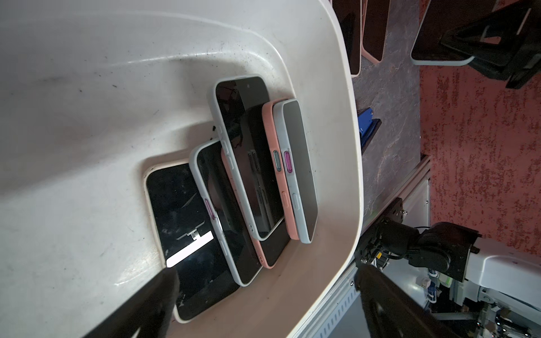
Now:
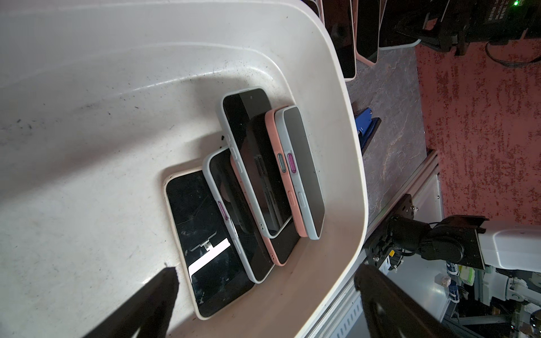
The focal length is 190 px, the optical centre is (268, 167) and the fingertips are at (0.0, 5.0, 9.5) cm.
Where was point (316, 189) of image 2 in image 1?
[311, 190]
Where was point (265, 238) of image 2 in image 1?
[254, 240]
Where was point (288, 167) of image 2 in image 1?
[284, 166]
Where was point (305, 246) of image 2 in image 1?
[295, 248]
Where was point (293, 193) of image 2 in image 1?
[287, 194]
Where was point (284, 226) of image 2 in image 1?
[275, 228]
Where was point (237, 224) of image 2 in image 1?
[225, 223]
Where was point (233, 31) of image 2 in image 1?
[232, 8]
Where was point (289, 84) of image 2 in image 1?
[290, 75]
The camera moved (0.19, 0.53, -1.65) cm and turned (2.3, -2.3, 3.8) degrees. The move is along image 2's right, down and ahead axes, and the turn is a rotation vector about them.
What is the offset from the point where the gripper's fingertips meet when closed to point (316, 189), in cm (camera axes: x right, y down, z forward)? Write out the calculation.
Same point in image 1: (311, 190)
Lens distortion: small
Without the rotation = (311, 190) rotated by (-2.3, 2.3, -3.8) degrees = (321, 195)
Disparity in y = 195 - 189 = 6 px, too small to triangulate
Depth by eye ≈ 26.6 cm
Right of the camera ≈ 6.7 cm
Down from the camera ≈ 2.9 cm
From the fingertips = (right, down, depth) - fingertips = (6.7, 2.9, 26.6) - (0.0, 5.0, 9.5) = (6.7, -2.1, 17.1) cm
Between the fingers? no
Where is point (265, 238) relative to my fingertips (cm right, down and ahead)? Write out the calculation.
Same point in image 1: (254, 240)
Lens distortion: small
Without the rotation = (254, 240) rotated by (-2.3, 2.3, -3.8) degrees = (267, 249)
Disparity in y = 249 - 238 = 11 px
Pixels from centre = 249 - 167 = 82 px
Depth = (focal length · move down - pixels from centre · move ahead) / disparity = (190 · 0.53 - 82 · (-1.65)) / 11 = (100.7 - (-135.3)) / 11 = 236 / 11 = 21.5 cm
Right of the camera ≈ -0.4 cm
Down from the camera ≈ 7.6 cm
From the fingertips = (right, down, depth) - fingertips = (-0.4, 7.6, 21.5) - (0.0, 5.0, 9.5) = (-0.4, 2.6, 12.0) cm
Between the fingers? no
